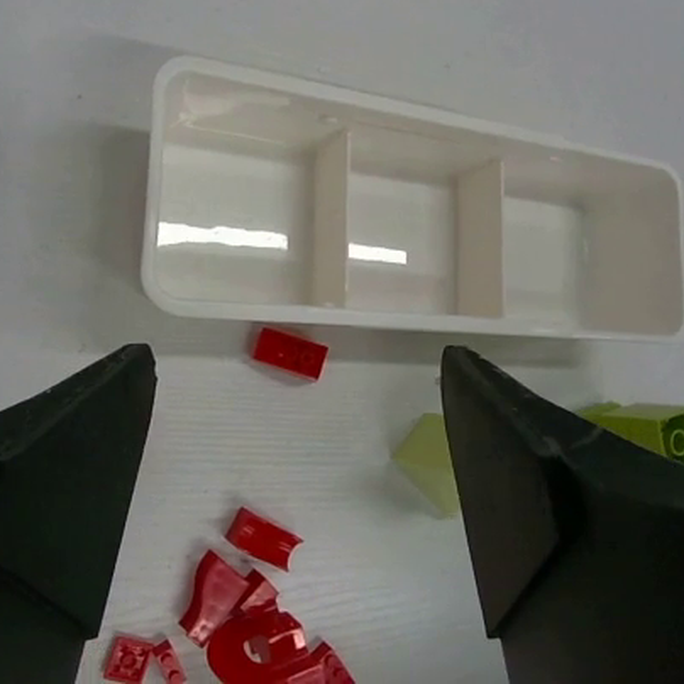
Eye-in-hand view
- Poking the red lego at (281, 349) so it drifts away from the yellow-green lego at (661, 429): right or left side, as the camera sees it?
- right
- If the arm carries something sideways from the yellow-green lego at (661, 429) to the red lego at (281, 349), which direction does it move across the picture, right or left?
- left
